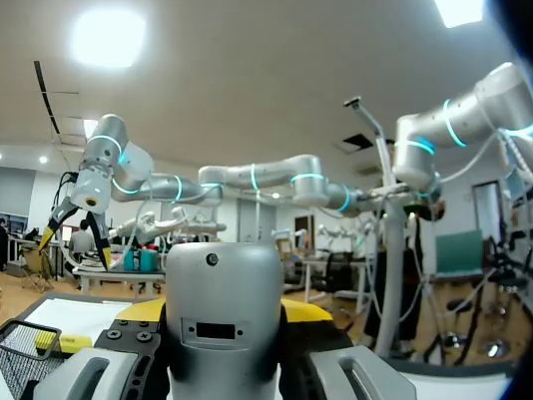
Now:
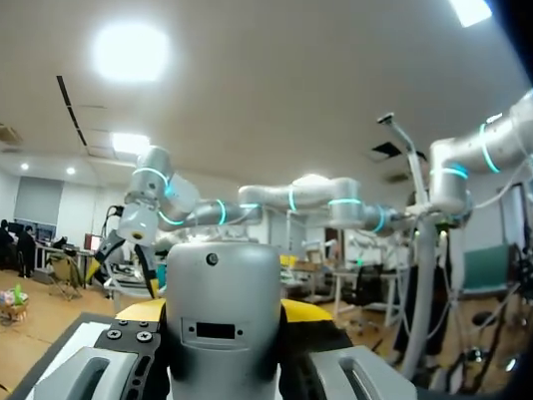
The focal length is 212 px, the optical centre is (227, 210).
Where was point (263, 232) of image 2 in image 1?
[232, 220]
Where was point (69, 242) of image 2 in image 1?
[40, 234]
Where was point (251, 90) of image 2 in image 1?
[223, 78]
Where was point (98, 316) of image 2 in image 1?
[64, 294]
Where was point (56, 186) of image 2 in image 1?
[28, 176]
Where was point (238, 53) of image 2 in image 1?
[212, 41]
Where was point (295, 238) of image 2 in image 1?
[265, 228]
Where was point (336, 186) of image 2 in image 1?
[299, 161]
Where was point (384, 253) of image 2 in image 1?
[354, 242]
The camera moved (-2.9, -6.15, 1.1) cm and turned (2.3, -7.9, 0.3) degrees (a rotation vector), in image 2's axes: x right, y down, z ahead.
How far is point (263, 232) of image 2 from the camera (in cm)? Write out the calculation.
In image 1: (232, 220)
Lens distortion: small
With the camera's turn undone = (232, 220) rotated by (-2.3, 7.9, -0.3) degrees = (262, 229)
Disparity in y = 229 - 232 = -3 px, too small to triangulate
Depth by eye ≈ 497.6 cm
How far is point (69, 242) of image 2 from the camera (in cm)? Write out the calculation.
In image 1: (40, 234)
Lens distortion: too large to triangulate
Depth by eye ≈ 392.3 cm
